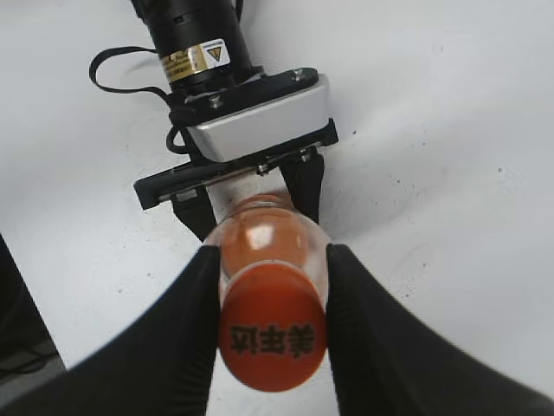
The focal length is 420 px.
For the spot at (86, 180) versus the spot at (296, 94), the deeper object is the spot at (86, 180).
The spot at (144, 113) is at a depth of 350 mm.
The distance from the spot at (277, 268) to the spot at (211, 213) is 180 mm.
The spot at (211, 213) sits 286 mm from the camera.
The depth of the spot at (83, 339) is 351 mm.
